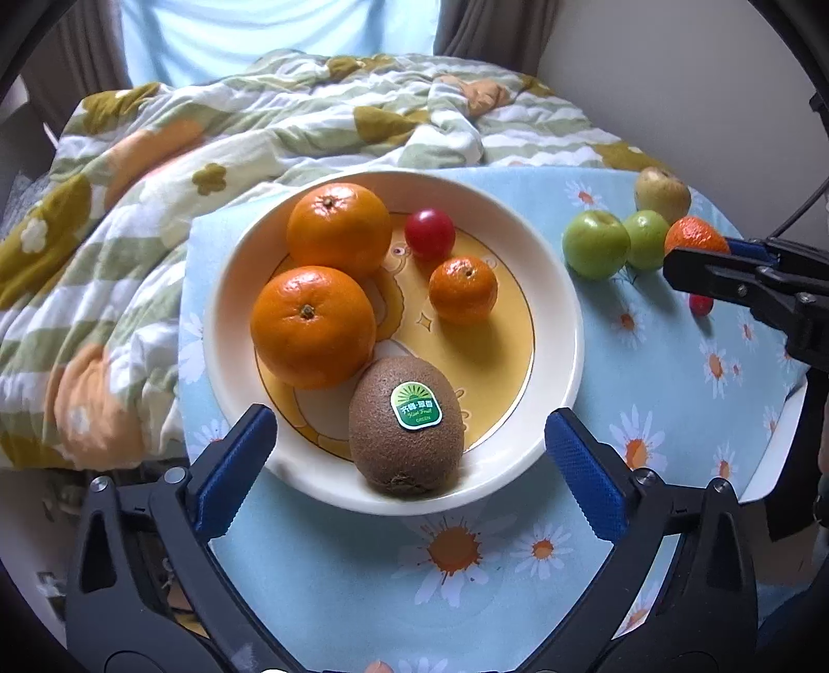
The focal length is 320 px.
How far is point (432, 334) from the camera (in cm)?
17.7
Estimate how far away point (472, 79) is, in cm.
81.4
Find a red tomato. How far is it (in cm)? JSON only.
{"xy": [429, 233], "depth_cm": 18.2}
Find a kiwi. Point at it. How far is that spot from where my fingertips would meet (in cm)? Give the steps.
Where the fingertips would meet: at (412, 399), depth ≈ 13.1 cm
Kiwi: at (406, 424), depth ≈ 11.2 cm
Forward = object depth − fingertip depth = 11.2 − 13.1 = -1.9 cm
Right of the fingertips ≈ -0.2 cm
Down from the fingertips ≈ 0.5 cm
Straight-line distance = √(forward² + right² + down²) = √((-1.9)² + (-0.2)² + 0.5²) = 2.0 cm
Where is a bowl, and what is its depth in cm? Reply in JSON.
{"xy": [562, 290], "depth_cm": 17.0}
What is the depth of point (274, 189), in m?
0.47
